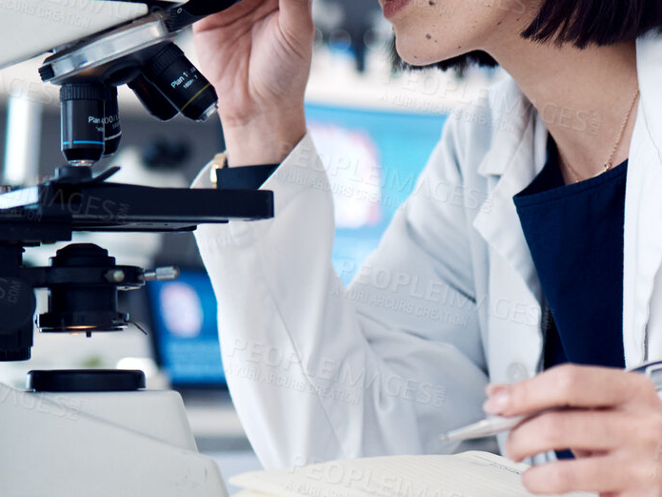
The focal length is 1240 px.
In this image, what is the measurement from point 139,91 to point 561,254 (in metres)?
0.56

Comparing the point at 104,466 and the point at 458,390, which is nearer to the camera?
the point at 104,466

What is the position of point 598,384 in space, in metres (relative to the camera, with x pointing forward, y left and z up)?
(0.76, -0.16, -0.08)

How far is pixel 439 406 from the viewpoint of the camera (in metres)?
1.43

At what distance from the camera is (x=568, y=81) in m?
1.41

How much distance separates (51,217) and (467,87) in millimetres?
2524

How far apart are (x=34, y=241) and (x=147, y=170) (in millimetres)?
2036

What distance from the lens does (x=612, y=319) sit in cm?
131

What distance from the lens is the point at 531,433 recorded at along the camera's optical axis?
751 mm

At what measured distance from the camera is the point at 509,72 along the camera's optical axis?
1.44 metres

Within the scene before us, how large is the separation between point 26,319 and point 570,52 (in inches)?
30.8

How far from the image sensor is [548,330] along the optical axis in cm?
141

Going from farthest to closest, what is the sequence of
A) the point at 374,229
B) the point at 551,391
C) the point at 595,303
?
1. the point at 374,229
2. the point at 595,303
3. the point at 551,391

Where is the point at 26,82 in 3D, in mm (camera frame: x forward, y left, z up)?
(2631, 638, 349)

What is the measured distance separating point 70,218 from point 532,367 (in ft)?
2.24

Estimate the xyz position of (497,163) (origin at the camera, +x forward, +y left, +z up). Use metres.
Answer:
(1.49, -0.20, 0.10)

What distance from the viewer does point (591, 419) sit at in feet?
2.48

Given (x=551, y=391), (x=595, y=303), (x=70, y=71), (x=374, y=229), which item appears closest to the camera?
(x=551, y=391)

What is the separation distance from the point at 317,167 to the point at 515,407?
2.21 ft

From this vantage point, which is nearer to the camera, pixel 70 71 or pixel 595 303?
pixel 70 71

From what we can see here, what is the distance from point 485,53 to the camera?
1.57 m

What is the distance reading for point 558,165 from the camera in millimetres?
1504

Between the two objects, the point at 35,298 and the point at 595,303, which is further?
the point at 595,303
